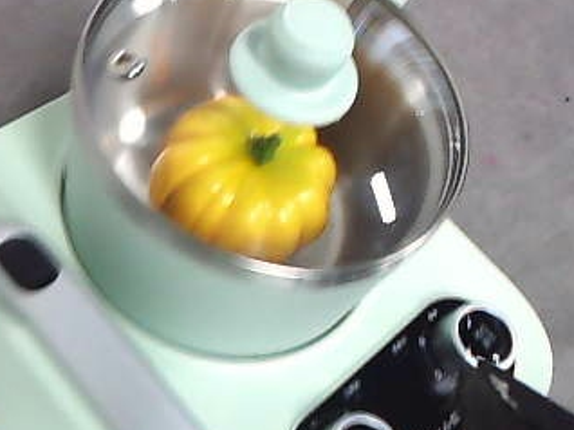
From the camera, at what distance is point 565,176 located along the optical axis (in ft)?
1.788

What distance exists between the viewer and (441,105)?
1.136ft

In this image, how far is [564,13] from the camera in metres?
0.620

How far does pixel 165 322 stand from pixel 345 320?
9.1 cm

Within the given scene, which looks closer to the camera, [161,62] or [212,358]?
[161,62]

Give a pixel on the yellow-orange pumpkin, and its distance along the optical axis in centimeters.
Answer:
[246, 174], 32.5 centimeters

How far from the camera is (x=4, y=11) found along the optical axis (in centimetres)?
47.2

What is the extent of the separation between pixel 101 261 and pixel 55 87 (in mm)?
171

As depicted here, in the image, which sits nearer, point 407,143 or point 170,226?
point 170,226

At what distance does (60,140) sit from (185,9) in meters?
0.096

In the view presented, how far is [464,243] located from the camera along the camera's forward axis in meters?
0.424

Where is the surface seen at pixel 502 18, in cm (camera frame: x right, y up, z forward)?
(15.3, 14.0, 59.8)

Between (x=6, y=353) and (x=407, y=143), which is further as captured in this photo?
(x=407, y=143)

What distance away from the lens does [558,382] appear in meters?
0.469

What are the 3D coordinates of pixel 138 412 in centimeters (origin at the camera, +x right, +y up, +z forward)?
(-4.8, -6.4, 26.2)

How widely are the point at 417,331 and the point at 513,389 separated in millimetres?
280

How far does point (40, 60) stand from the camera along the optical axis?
1.521 ft

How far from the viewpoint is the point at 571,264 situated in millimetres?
512
